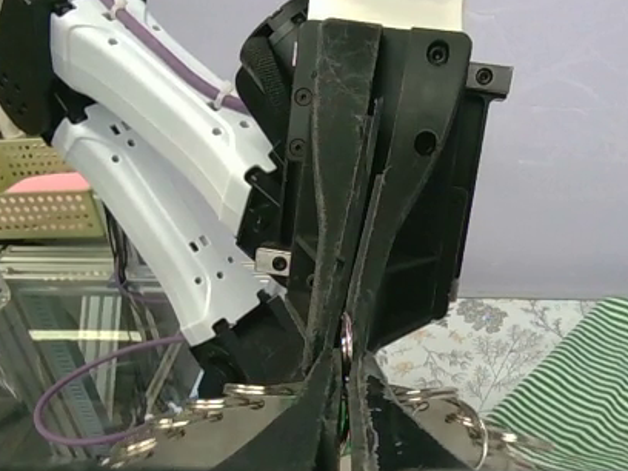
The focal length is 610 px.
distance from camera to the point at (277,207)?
0.338 meters
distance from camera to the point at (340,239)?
0.171 meters
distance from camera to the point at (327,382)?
0.117 meters
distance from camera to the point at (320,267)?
0.164 meters
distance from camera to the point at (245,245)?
0.370 meters
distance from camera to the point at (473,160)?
0.222 meters
